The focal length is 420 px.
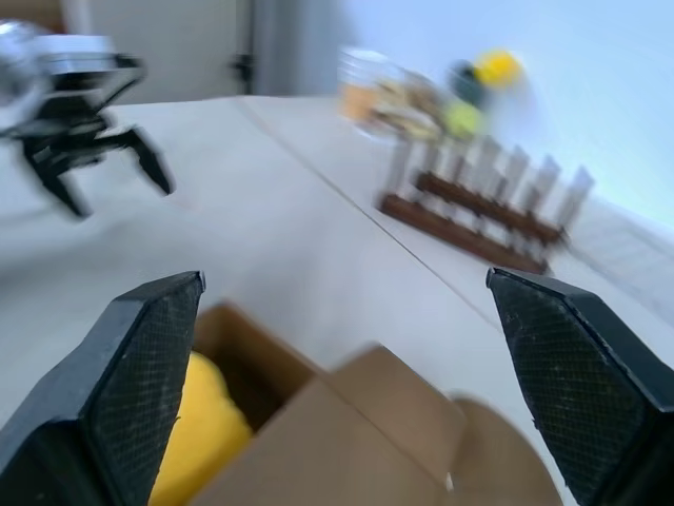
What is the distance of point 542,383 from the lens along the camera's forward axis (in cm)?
7.9

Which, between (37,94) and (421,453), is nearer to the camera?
(421,453)

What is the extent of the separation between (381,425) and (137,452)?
0.15 metres

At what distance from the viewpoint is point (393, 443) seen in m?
0.20

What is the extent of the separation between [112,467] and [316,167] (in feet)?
1.91

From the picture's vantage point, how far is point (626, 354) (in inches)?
2.48

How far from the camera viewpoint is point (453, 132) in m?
0.80

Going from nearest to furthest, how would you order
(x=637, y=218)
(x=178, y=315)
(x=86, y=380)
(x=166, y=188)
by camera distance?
(x=86, y=380) < (x=178, y=315) < (x=166, y=188) < (x=637, y=218)

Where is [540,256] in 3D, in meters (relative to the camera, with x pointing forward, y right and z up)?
(0.498, 0.257, -0.004)

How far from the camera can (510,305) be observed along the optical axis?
0.09 meters

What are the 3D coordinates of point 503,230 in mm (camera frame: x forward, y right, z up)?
(541, 229, 30)

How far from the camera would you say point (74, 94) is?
325 mm

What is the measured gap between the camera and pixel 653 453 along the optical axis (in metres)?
0.06

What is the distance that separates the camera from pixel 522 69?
2.386ft

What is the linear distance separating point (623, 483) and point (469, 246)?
0.45 metres

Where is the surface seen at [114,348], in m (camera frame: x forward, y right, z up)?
(0.063, -0.033, -0.015)

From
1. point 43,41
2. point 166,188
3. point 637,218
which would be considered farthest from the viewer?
point 637,218

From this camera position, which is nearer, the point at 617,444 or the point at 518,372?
the point at 617,444

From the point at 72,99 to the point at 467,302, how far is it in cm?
39.6

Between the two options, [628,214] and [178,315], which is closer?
[178,315]

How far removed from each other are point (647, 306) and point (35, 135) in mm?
618

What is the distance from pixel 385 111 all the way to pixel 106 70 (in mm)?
546

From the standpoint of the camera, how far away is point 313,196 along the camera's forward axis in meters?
0.55
